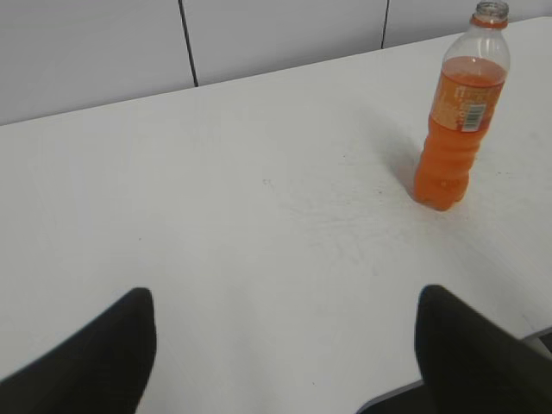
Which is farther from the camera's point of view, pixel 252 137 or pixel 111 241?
pixel 252 137

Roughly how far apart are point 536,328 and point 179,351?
1.054ft

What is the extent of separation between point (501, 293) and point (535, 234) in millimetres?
99

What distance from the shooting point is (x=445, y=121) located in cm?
42.8

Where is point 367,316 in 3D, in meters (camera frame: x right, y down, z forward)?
(0.086, 0.117, 0.400)

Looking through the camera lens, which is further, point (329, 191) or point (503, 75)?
point (329, 191)

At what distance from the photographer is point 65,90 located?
0.673 metres

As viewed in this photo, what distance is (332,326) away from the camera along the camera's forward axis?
0.394m

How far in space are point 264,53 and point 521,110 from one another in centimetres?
42.2

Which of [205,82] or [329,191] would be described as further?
[205,82]

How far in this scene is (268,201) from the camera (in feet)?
1.694

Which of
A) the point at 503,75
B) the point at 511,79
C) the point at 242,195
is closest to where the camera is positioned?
the point at 503,75

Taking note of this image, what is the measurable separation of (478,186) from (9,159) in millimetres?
623

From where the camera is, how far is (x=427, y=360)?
0.108 m

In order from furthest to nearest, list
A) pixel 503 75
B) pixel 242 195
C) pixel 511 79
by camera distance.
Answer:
pixel 511 79, pixel 242 195, pixel 503 75

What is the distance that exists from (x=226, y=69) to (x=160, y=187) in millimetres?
297

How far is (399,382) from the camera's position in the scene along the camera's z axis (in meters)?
0.356

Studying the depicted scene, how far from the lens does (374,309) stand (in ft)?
1.331

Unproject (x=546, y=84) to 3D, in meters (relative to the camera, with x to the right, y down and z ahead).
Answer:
(0.441, -0.177, 0.698)

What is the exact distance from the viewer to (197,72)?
2.388ft

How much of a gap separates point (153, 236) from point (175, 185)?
3.36 inches

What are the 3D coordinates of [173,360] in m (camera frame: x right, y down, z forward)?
(-0.090, 0.147, 0.376)

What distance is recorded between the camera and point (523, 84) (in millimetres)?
696
